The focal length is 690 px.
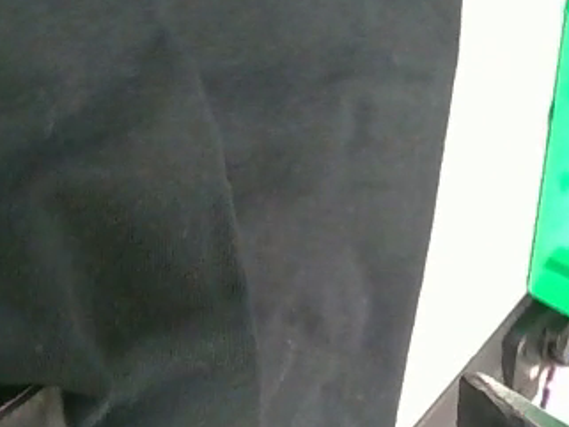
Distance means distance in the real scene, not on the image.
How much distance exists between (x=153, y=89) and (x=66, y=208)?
2.8cm

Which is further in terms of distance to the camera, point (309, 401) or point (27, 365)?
point (309, 401)

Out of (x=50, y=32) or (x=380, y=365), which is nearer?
(x=50, y=32)

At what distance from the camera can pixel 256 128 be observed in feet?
0.544

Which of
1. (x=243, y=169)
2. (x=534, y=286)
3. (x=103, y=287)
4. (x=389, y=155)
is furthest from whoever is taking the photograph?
(x=534, y=286)

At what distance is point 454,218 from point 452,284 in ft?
0.125

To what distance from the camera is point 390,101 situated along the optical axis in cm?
20.2

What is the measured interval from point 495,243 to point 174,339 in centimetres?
20.0

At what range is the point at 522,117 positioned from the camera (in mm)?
286

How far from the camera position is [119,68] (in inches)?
5.06

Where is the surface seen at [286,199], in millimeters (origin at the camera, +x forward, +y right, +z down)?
(184, 1, -3)

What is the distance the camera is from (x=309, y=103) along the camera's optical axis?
0.176 metres

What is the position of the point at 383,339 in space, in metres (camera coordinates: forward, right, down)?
(0.251, 0.036, 0.046)

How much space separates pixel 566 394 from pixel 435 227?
333 mm

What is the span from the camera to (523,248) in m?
0.351

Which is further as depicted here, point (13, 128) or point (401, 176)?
point (401, 176)

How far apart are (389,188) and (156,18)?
0.108 metres

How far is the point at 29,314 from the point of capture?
5.04 inches

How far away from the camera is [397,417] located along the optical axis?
0.309m

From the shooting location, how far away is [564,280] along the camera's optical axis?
0.351 meters

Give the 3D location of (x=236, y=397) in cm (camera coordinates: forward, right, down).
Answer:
(18.4, -1.3, 5.0)

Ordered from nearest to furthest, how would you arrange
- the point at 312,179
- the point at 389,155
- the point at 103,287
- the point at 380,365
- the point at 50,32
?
1. the point at 50,32
2. the point at 103,287
3. the point at 312,179
4. the point at 389,155
5. the point at 380,365

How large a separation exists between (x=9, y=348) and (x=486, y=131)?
0.646 feet
